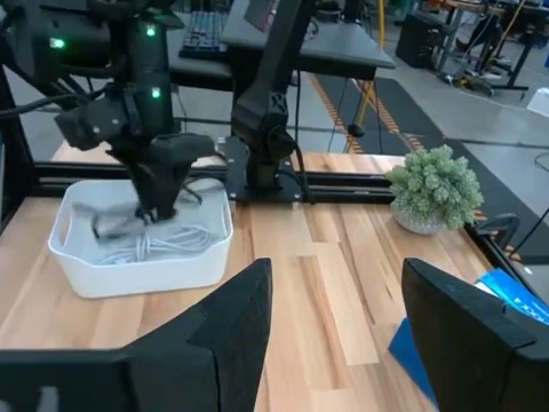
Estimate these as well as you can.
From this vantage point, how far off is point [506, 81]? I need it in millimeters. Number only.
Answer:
4237
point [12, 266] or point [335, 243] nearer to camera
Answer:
point [12, 266]
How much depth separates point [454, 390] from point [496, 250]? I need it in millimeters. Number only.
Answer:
515
